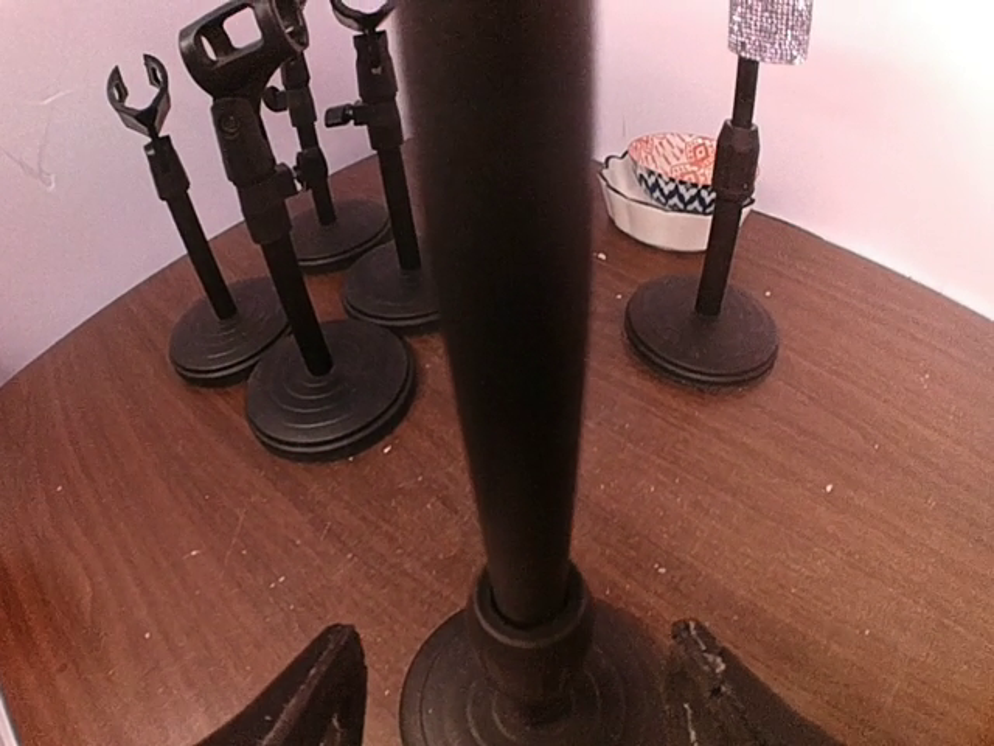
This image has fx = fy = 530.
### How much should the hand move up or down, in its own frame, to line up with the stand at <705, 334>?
Down: 21 mm

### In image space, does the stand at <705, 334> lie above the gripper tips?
Yes

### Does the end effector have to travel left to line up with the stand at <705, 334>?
No

